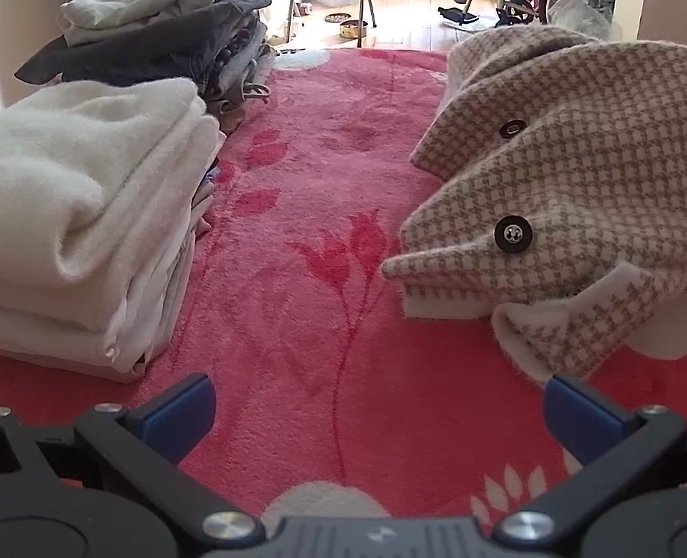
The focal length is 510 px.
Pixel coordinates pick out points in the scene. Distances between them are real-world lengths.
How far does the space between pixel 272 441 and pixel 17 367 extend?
242 millimetres

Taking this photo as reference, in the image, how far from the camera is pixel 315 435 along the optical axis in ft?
1.061

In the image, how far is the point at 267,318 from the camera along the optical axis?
39.9 cm

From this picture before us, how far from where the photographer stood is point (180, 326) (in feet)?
1.301

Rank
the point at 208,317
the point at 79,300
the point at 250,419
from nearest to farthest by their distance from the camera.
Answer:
the point at 79,300 < the point at 250,419 < the point at 208,317

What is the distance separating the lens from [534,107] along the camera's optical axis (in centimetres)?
41.3

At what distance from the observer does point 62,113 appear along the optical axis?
0.358 metres

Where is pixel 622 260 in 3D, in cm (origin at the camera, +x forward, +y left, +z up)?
(31.1, -19.1, 1.2)

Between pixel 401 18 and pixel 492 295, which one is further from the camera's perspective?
pixel 401 18

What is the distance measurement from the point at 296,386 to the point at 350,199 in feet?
0.744

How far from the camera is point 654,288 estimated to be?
300 millimetres

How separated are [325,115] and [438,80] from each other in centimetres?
18.9

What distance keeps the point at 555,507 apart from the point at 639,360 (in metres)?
0.343

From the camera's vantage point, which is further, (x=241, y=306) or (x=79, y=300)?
(x=241, y=306)

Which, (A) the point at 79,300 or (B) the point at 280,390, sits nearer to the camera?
(A) the point at 79,300

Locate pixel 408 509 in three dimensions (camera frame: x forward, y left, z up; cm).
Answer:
(28.1, -3.7, -13.9)

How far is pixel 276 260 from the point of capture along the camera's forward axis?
446 mm

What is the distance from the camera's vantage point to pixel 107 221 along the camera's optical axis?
28.8cm

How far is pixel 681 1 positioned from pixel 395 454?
1.831 metres

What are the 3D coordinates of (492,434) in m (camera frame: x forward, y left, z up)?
(0.314, -0.097, -0.104)

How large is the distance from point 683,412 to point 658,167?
19.0 centimetres

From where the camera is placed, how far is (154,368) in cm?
36.6

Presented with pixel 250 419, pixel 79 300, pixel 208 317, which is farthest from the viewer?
pixel 208 317
